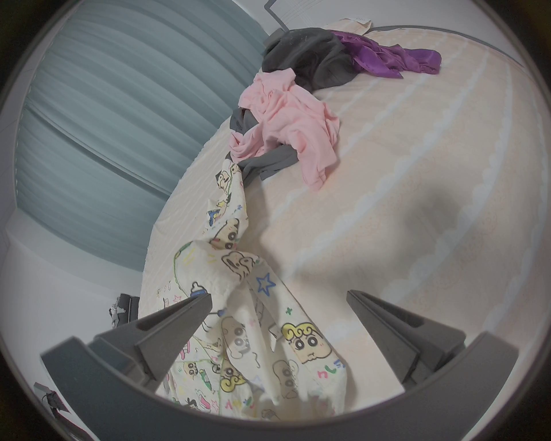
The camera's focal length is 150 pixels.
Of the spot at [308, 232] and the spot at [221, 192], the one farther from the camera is the spot at [221, 192].
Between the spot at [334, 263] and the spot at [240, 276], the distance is 88 millimetres.
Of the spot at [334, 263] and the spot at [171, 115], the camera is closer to the spot at [334, 263].
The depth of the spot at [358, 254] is 117 millimetres.
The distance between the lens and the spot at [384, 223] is 112 millimetres.
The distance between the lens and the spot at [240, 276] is 131 millimetres.
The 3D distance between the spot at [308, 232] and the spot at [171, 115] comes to 1436 millimetres.
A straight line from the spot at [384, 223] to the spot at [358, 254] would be 36 millimetres long.
